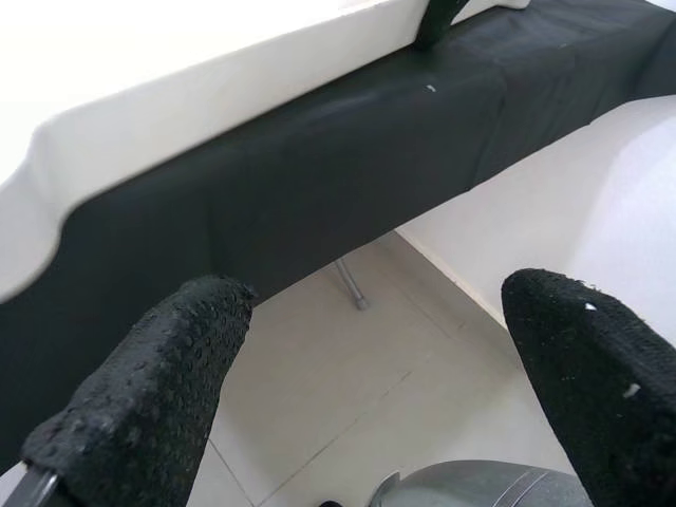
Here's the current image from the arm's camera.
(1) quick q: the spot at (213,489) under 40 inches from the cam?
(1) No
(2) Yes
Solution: 2
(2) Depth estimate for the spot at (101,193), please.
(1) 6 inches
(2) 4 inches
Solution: 1
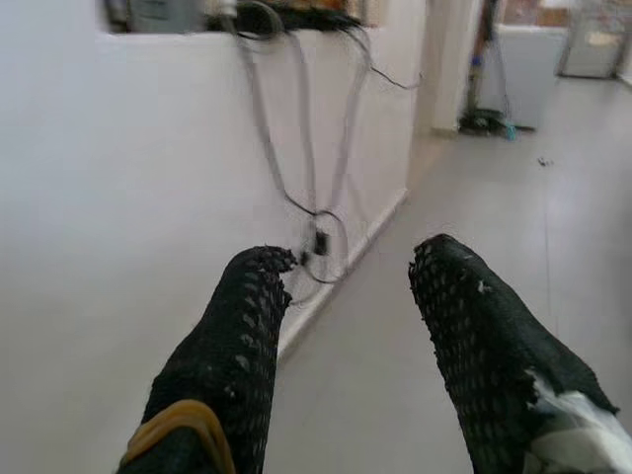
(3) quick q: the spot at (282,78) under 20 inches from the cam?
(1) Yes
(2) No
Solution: 2
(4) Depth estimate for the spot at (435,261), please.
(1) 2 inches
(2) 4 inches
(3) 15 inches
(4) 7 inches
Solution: 2
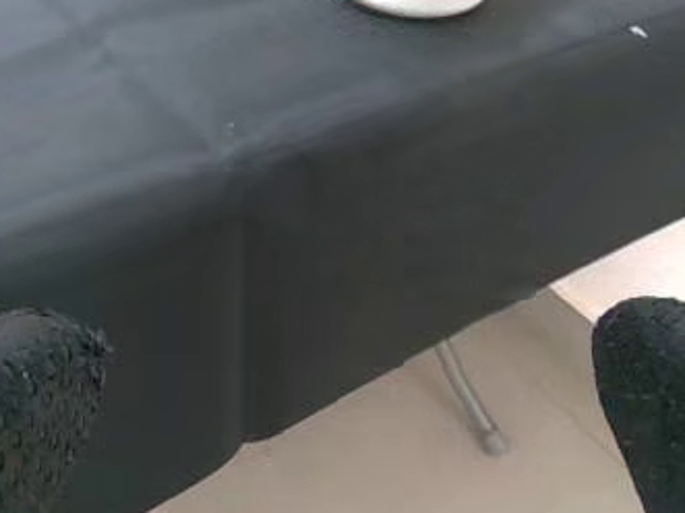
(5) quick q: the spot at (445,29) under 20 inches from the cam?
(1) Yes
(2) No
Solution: 1
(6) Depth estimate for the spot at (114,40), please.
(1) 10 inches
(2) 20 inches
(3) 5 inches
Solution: 1
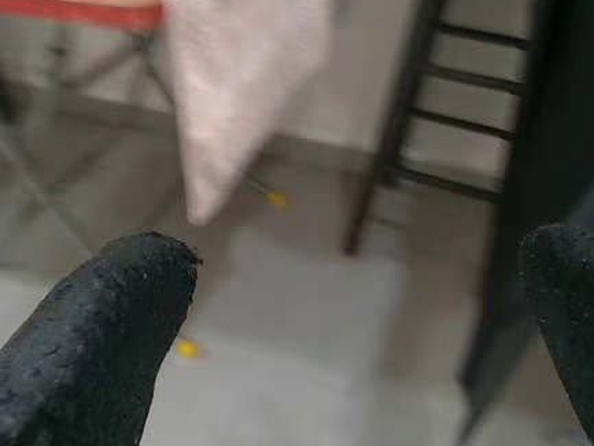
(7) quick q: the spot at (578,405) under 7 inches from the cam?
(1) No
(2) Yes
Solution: 2
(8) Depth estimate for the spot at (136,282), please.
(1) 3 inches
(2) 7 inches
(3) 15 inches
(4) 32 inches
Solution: 1
